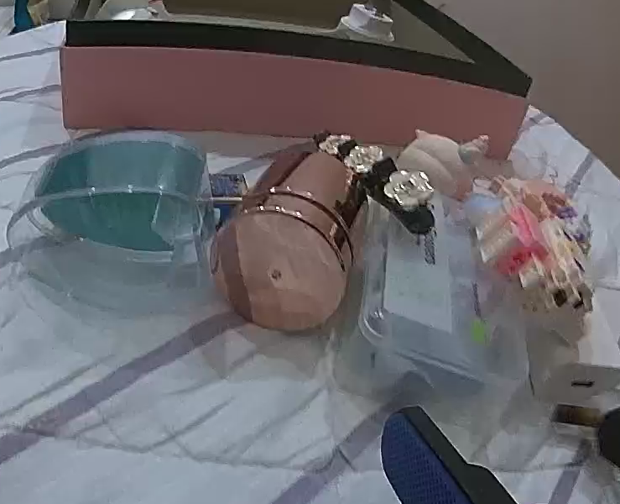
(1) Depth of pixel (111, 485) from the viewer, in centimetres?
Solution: 11.1 centimetres.
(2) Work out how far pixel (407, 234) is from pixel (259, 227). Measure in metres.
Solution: 0.052 metres.
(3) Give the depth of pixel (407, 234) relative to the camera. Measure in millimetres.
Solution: 174 millimetres.
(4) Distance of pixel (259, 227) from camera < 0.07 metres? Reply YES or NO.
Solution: NO.
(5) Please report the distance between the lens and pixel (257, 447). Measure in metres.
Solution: 0.132 metres.
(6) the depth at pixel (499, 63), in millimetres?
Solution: 318 millimetres.
